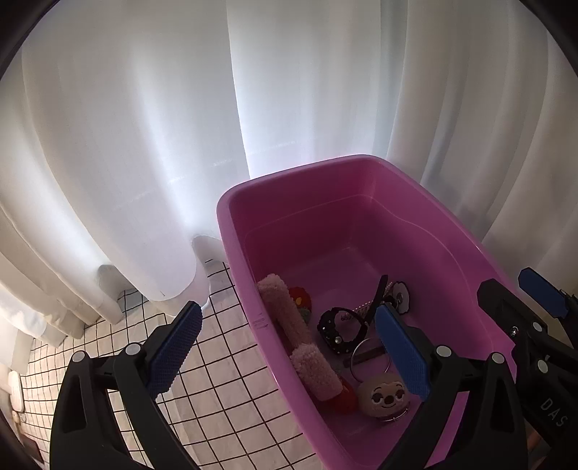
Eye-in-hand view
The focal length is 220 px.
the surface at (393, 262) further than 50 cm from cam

No.

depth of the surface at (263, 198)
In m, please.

Estimated at 0.270 m.

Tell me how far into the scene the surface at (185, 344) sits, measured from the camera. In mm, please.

88 mm.

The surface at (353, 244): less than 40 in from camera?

Yes.

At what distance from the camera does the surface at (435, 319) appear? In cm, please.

About 26.7 cm.

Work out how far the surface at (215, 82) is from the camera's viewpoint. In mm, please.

Estimated at 172 mm.

